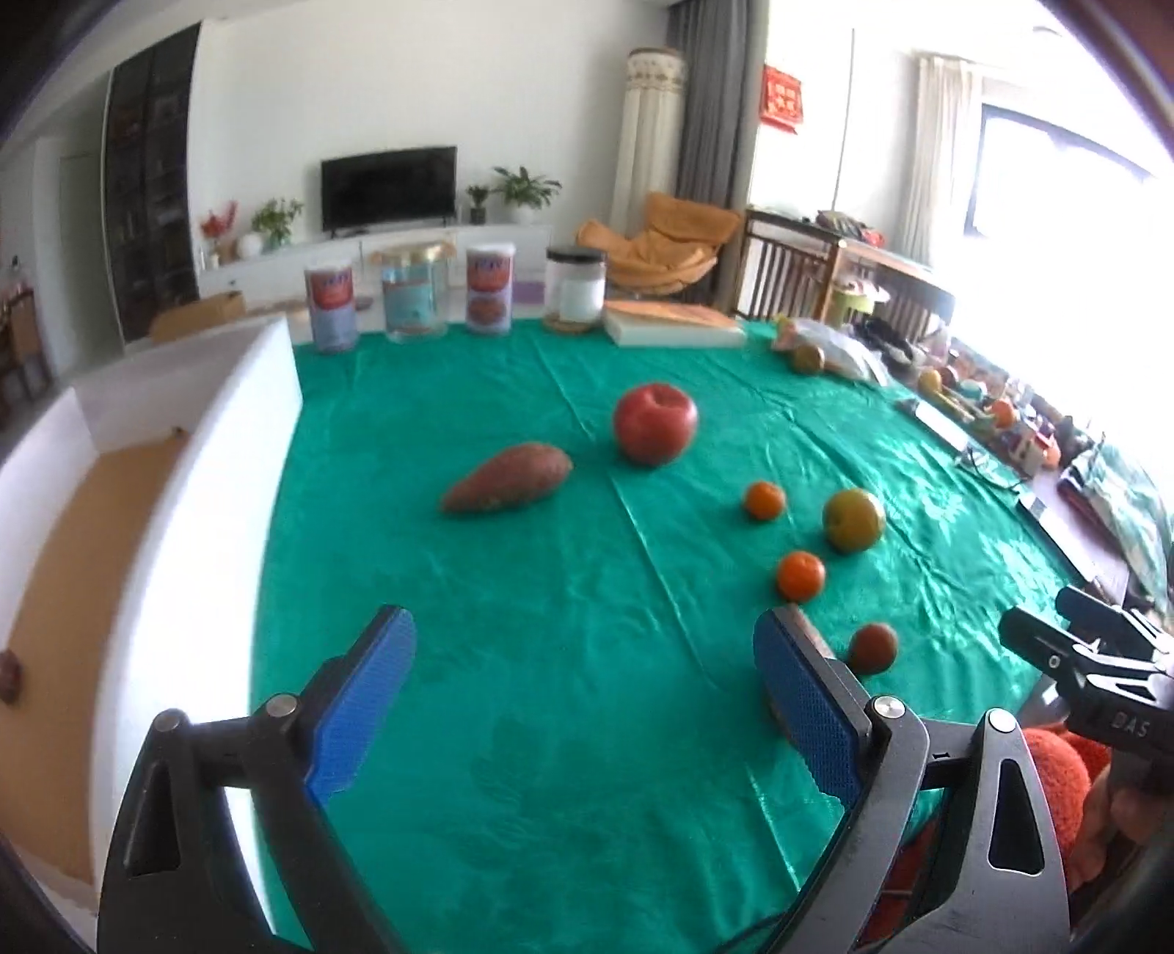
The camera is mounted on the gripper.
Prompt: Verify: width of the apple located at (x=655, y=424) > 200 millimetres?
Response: No.

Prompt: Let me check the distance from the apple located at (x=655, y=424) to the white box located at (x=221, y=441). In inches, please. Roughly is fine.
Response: 12 inches.

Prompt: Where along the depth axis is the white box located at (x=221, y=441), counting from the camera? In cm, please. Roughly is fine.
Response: 20 centimetres.

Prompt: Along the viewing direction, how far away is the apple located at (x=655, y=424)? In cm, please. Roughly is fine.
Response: 34 centimetres.

